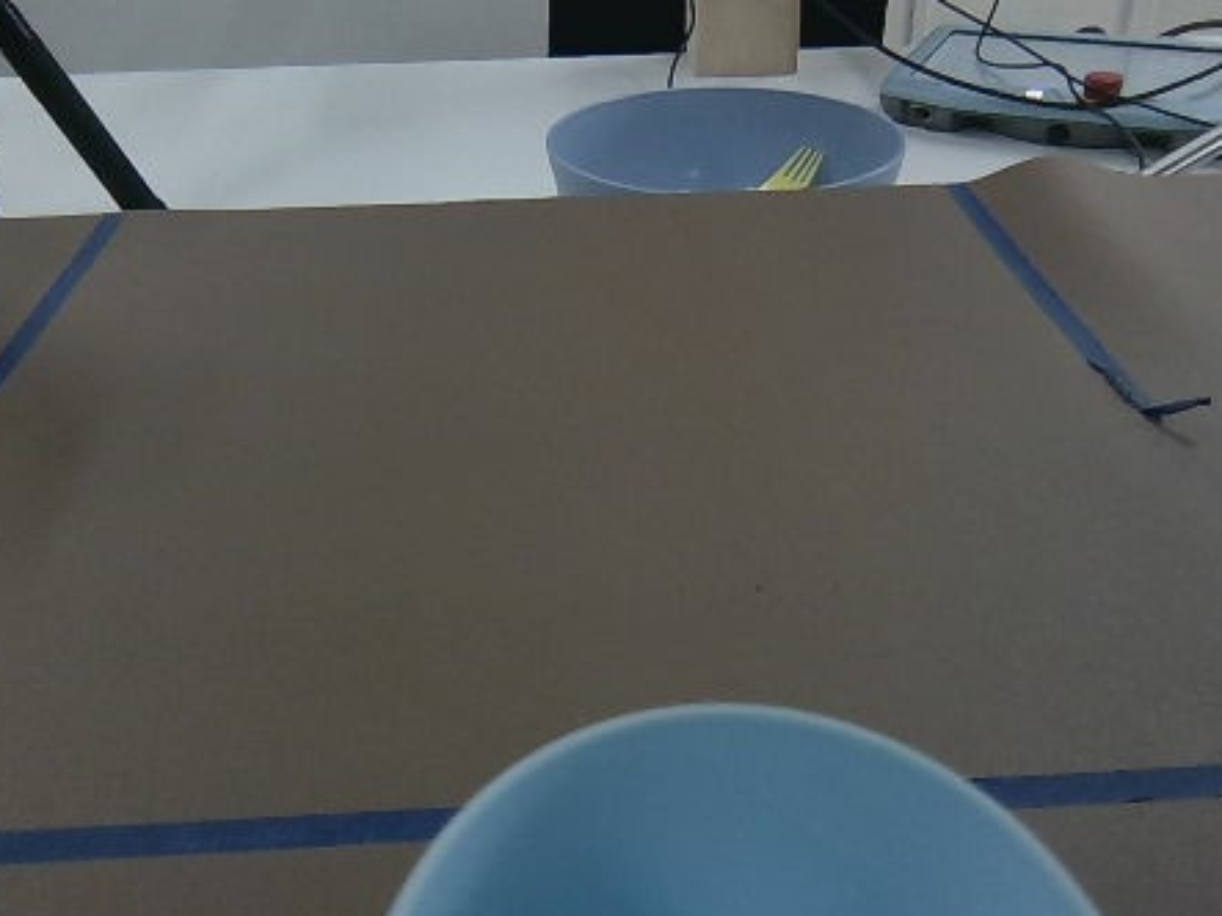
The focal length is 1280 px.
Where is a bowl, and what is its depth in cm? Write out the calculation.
Location: (688, 139)
Edge pixels: (547, 144), (903, 135)
Apparent size = √((903 − 547)² + (144 − 135)²) = 356 px
Real size ≈ 19.6 cm
Depth = focal length × real size ÷ apparent size = 1280 × 19.6 ÷ 356 = 70.5 cm
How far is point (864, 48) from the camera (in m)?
1.21
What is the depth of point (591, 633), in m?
0.34
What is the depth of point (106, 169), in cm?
81.5
